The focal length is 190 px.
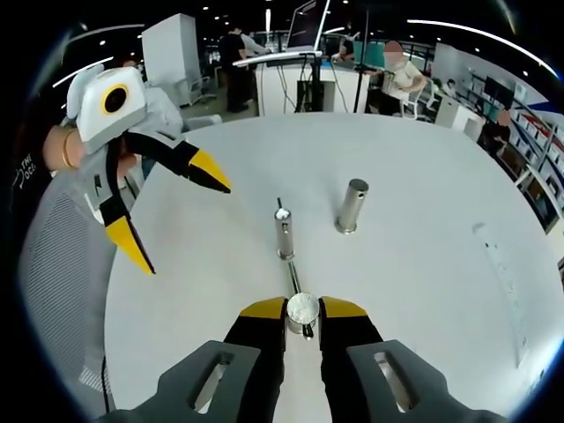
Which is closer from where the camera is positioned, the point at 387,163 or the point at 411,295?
the point at 411,295

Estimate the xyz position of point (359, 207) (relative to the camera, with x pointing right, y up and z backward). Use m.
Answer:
(0.067, 0.008, -0.178)

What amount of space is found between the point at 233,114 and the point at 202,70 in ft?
5.580

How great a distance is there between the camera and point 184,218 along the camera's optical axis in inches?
8.77

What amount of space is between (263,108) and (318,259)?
194.1 centimetres

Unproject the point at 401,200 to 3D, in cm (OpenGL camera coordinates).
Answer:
(15.9, 2.2, -24.1)

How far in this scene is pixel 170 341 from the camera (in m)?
0.122

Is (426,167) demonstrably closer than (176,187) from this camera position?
No

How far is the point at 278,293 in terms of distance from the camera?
16.4 cm

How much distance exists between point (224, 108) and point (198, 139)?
9.672 feet

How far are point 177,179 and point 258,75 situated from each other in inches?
67.96

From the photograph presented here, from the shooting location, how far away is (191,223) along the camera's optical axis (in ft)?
0.713

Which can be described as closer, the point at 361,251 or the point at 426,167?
the point at 361,251

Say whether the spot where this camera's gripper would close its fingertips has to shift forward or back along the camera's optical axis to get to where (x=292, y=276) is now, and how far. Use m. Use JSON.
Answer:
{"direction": "forward", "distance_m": 0.048}

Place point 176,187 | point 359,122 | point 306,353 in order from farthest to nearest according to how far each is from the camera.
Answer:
point 359,122
point 176,187
point 306,353

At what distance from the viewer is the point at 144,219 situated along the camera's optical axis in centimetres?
22.1

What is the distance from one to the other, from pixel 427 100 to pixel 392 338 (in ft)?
11.709

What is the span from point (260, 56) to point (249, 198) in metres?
0.430

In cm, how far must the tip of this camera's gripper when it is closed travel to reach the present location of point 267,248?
8.2

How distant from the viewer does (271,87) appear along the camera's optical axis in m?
1.521

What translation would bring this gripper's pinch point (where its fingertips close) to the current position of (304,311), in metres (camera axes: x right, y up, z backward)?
(0.003, 0.006, 0.028)

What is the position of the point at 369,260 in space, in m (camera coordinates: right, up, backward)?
(0.082, -0.048, -0.184)

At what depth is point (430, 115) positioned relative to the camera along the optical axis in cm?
221.8

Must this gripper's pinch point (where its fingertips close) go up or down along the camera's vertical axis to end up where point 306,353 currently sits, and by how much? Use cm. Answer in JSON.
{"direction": "down", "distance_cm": 5.6}

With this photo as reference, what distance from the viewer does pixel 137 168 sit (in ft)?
1.962

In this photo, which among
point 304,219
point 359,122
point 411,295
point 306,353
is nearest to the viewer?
point 306,353

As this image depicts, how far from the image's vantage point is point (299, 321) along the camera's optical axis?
93mm
